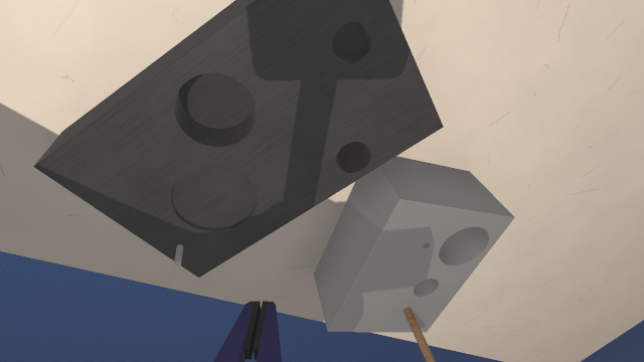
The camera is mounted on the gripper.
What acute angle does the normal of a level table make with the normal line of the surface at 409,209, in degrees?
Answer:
roughly 0°
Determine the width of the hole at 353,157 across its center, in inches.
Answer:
roughly 1 inch
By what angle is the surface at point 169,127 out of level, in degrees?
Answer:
roughly 0°
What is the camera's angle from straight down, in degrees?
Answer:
roughly 37°
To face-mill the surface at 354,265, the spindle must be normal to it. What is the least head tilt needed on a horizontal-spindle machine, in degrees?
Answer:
roughly 0°
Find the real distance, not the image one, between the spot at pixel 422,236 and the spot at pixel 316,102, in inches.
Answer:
roughly 5 inches
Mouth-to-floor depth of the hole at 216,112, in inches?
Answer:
roughly 1 inch
